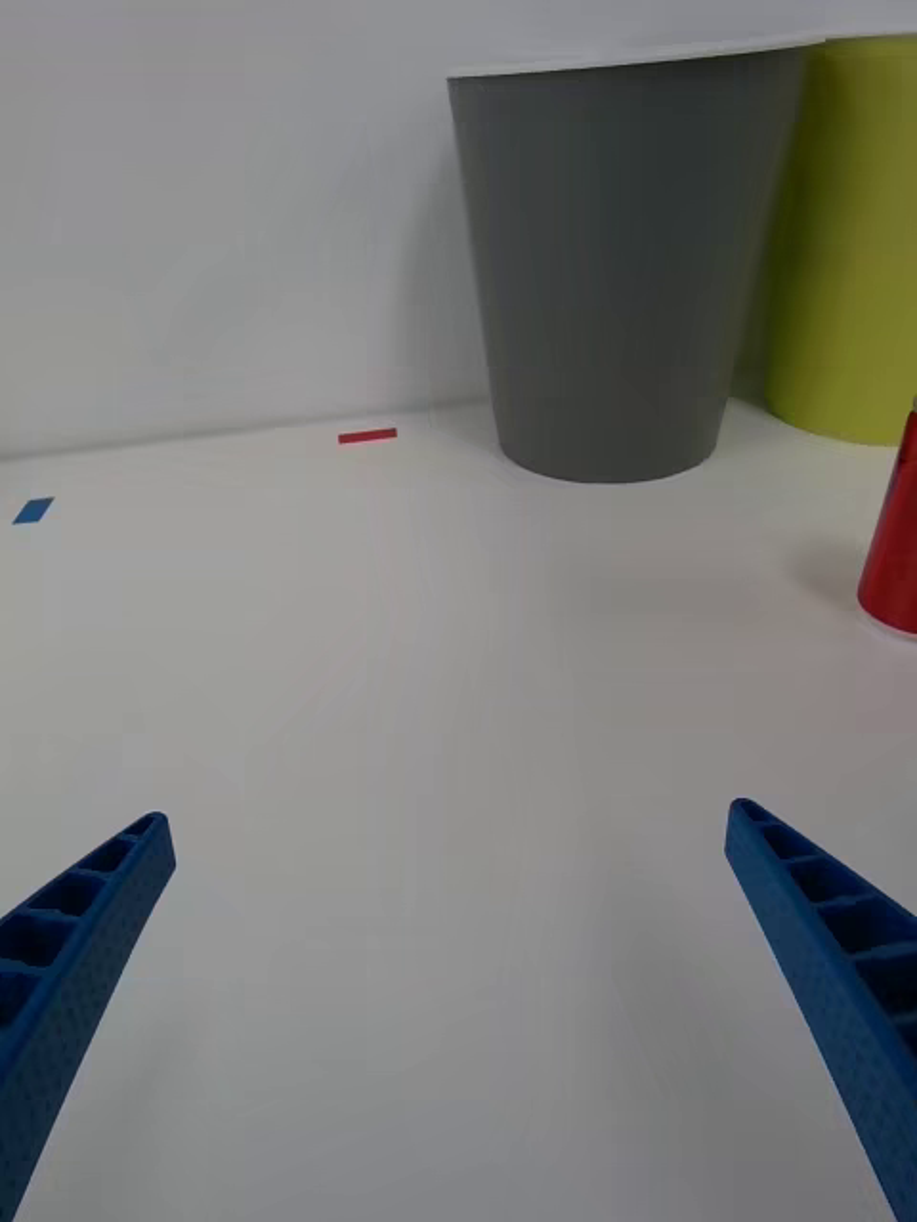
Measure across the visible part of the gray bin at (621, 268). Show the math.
Physical size ~ 22.8 cm
Edge pixels: (625, 64), (661, 477)
Size in pixels = sqrt((661 - 625)**2 + (477 - 64)**2) = 415 px
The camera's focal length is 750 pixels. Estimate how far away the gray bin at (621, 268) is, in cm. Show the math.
Depth = focal length * physical size / size in pixels = 750 * 22.8 / 415 = 41.2 cm
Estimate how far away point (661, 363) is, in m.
0.440
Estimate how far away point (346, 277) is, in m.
0.553
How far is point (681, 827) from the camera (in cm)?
27.0
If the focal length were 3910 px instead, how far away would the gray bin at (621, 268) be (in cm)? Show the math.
Depth = focal length * physical size / size in pixels = 3910 * 22.8 / 415 = 214.8 cm
